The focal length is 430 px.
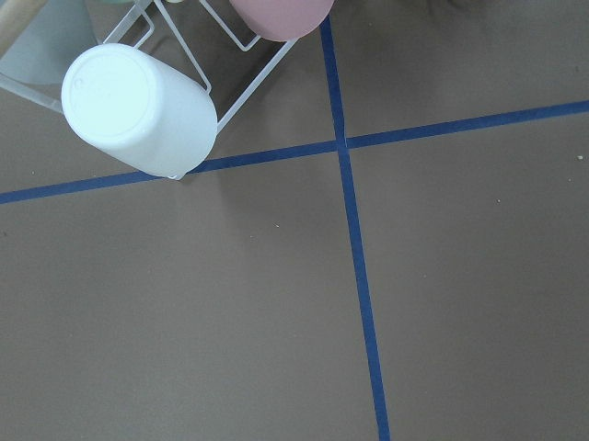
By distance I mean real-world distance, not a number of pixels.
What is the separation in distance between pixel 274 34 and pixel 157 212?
0.624ft

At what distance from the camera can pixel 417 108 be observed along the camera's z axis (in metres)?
0.377

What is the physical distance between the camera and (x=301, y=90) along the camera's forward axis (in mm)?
386

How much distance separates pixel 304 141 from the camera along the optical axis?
0.386m

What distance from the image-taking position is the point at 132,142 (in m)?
0.233

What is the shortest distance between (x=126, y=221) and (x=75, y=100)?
0.187 meters

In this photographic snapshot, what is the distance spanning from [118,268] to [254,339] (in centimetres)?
14.4

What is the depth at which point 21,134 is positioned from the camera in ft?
1.343

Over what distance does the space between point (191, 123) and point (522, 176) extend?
28.1cm

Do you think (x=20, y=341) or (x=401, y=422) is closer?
(x=401, y=422)

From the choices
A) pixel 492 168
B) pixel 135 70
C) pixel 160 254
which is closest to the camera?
pixel 135 70

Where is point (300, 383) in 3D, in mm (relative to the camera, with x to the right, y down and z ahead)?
(5, 146, 390)

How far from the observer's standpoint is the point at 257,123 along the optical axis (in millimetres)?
390

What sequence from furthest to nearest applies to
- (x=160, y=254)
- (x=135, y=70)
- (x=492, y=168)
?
(x=160, y=254) > (x=492, y=168) > (x=135, y=70)

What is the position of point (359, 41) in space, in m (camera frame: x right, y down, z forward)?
(0.057, -0.161, 0.380)

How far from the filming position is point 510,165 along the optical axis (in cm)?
37.1

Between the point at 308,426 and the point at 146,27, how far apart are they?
1.303 feet

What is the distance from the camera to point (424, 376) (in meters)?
0.380

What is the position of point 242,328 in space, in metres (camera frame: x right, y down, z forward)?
(-0.048, 0.097, 0.394)

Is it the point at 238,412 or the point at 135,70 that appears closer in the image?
the point at 135,70

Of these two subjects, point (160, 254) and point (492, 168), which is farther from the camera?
point (160, 254)

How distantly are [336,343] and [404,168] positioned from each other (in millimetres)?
168

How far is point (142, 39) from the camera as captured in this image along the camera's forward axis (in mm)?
394
